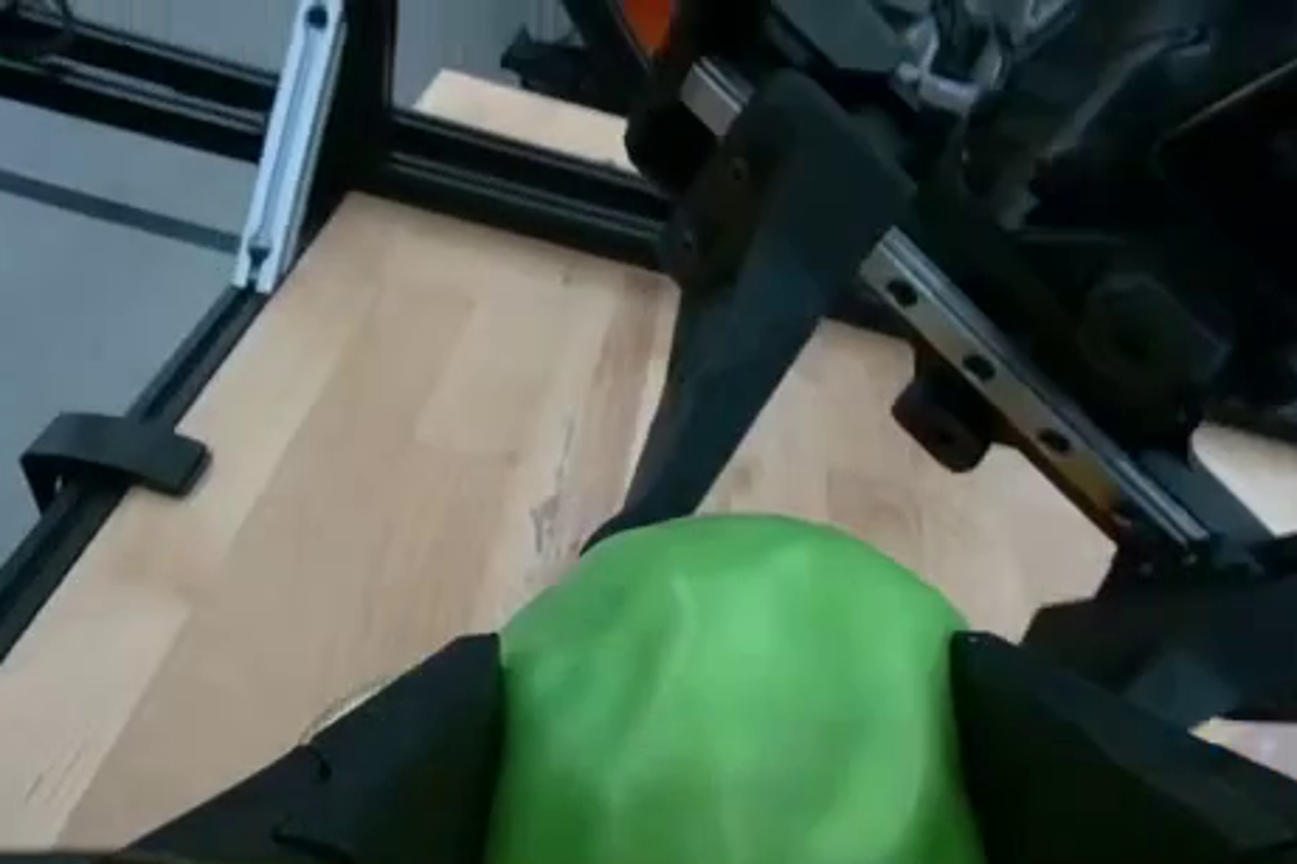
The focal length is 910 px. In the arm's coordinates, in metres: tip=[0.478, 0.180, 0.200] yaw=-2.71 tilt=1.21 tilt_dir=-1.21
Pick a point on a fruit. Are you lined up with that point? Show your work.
Fruit: pixel (541, 702)
Spot straight below the gripper: (716, 665)
Offset right in the picture ≈ -0.020 m
Offset up in the picture ≈ -0.010 m
Picture right, in the arm's axes = (cos(yaw), sin(yaw)) = (cos(-2.71), sin(-2.71)) = (-0.908, -0.418)
Picture up, in the arm's axes = (-sin(yaw), cos(yaw)) = (0.418, -0.908)
Move = offset right * picture right + offset up * picture up = -0.020 * (-0.908, -0.418) + (-0.010) * (0.418, -0.908) = (0.014, 0.017) m
New position = tip + move = (0.478, 0.180) + (0.014, 0.017) = (0.492, 0.197) m
Length of the move = sqrt(0.014^2 + 0.017^2) = 0.022 m
Lined up (within 0.02 m)? 0.022 >= 0.02, so no
